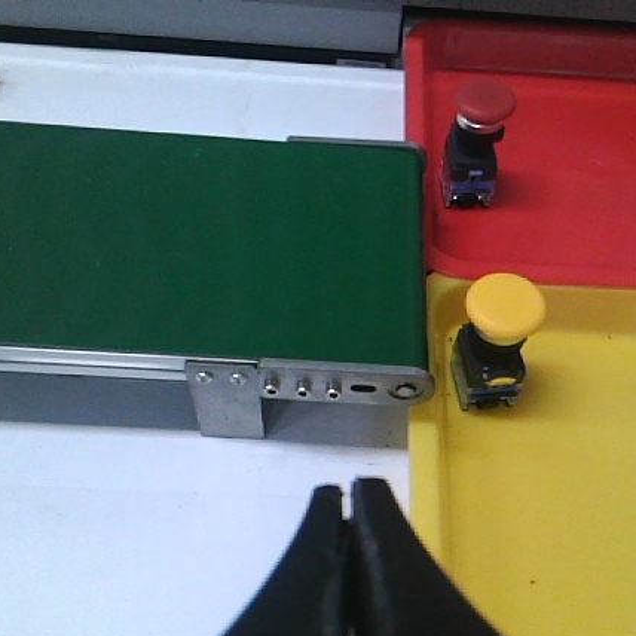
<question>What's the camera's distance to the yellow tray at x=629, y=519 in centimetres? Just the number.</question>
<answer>36.1</answer>
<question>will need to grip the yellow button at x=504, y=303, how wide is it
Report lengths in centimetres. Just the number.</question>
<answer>3.6</answer>
